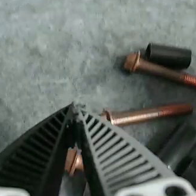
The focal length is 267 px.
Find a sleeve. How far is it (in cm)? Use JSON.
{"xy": [169, 55], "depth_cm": 20.9}
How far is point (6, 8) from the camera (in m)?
0.242
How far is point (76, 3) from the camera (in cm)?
25.3
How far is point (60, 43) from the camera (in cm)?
22.3
